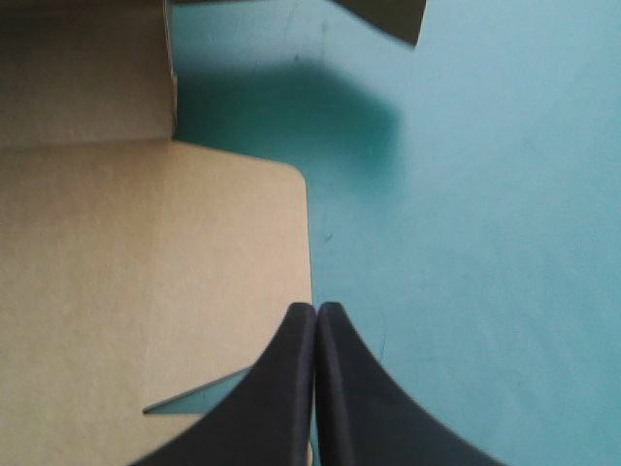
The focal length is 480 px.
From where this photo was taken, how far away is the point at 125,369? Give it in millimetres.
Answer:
Approximately 267 mm.
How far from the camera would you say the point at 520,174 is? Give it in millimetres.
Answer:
Approximately 322 mm.
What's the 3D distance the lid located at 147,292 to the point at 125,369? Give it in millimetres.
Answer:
Approximately 44 mm.
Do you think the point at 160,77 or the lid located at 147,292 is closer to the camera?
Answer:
The lid located at 147,292.
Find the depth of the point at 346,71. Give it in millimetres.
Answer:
Approximately 366 mm.
